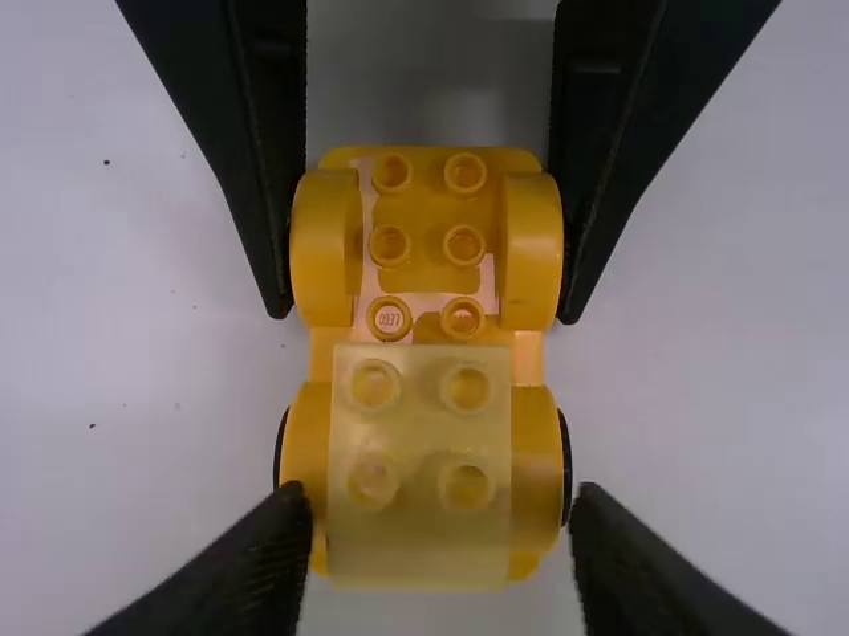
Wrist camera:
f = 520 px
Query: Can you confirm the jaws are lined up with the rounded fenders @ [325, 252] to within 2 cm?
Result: no
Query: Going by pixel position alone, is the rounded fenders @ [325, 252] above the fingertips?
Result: yes
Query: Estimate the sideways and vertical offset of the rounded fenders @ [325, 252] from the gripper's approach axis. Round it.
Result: 0.02 m left, 0.04 m up
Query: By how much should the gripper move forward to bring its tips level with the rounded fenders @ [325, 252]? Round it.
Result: 0.03 m
